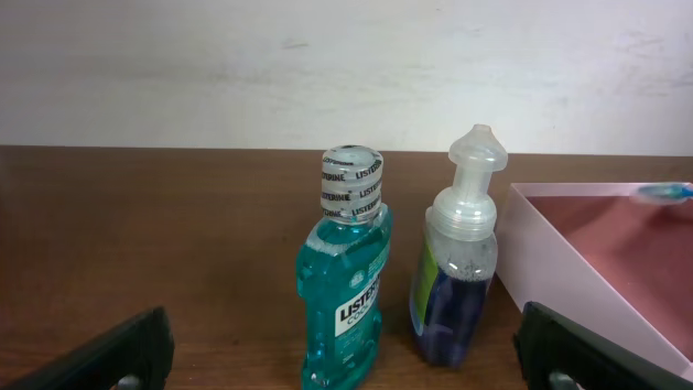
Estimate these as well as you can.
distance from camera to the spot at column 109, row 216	42.9 cm
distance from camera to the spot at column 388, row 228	20.8 cm
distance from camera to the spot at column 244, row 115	59.6 cm
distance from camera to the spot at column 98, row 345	7.1 cm
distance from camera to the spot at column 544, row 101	60.8 cm
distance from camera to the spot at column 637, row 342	20.4 cm
